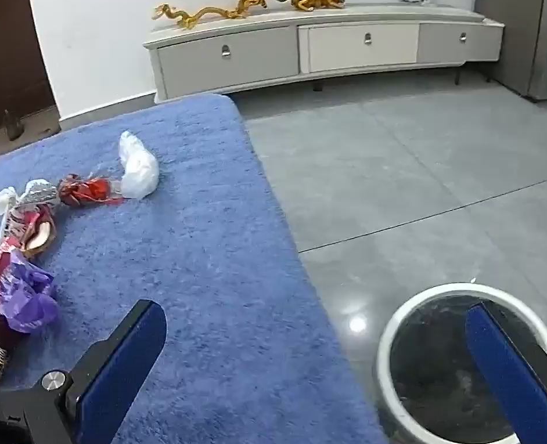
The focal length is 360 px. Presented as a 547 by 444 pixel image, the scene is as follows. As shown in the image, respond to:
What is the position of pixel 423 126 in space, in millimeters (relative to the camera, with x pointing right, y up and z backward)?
(606, 387, -1324)

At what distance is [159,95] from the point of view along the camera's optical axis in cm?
139.1

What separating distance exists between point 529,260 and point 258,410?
89.9cm

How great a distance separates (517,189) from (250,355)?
1145 millimetres

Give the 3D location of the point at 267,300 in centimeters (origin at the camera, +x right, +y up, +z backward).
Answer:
(-0.5, -5.1, -23.0)

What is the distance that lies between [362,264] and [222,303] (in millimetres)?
657

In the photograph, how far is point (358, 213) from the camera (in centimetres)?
98.0

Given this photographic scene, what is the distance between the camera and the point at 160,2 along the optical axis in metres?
1.362

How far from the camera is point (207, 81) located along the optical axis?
1.401 m

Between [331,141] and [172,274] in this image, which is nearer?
[172,274]

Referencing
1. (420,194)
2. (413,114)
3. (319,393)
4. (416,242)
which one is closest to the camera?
(319,393)

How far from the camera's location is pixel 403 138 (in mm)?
1271

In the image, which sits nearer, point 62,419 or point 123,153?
point 62,419

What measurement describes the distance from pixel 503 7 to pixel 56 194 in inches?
85.21

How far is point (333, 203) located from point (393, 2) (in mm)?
1321

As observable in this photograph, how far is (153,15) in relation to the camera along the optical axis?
4.174ft

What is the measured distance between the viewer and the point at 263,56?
4.543 feet

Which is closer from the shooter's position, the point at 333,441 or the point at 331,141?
the point at 333,441

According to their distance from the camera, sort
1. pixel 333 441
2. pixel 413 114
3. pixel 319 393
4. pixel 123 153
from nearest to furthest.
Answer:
pixel 333 441 → pixel 319 393 → pixel 123 153 → pixel 413 114

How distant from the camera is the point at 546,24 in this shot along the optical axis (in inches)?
46.13

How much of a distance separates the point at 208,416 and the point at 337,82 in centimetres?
182.1

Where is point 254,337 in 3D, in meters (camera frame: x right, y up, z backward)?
(-0.013, -0.070, -0.210)

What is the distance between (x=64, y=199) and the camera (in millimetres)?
321
